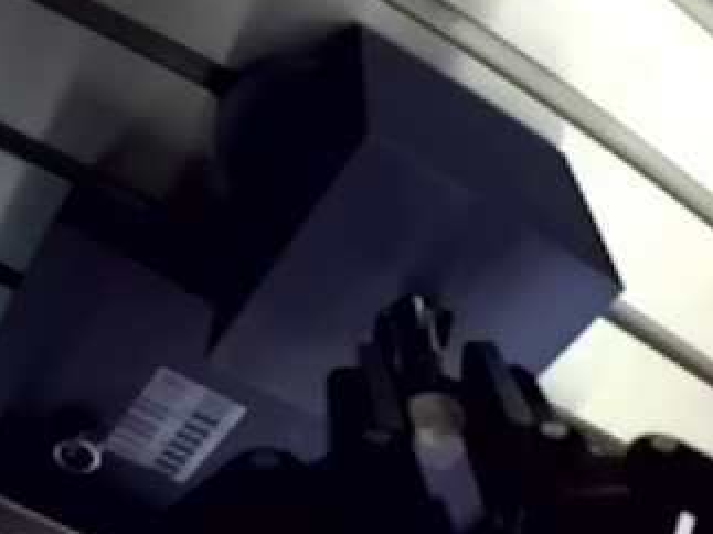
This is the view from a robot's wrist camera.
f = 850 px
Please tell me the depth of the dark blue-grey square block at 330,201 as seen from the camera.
18.2cm.
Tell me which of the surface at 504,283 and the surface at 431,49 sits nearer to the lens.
The surface at 504,283.
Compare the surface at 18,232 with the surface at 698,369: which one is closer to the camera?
The surface at 18,232.
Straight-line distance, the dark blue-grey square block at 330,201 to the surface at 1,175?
13.0cm.
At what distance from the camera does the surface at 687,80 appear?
24.5cm.
